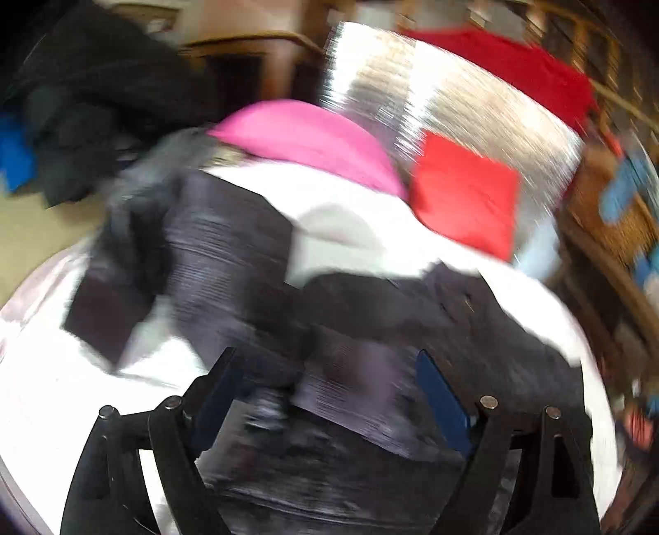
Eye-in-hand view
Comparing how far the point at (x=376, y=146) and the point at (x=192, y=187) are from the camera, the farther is the point at (x=376, y=146).
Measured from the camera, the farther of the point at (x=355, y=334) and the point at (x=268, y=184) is the point at (x=268, y=184).
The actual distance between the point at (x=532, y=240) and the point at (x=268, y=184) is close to 110 cm.
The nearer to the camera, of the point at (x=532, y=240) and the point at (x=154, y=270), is the point at (x=154, y=270).
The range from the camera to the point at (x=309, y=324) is 26 cm.
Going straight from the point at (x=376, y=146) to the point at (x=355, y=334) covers 41 cm.
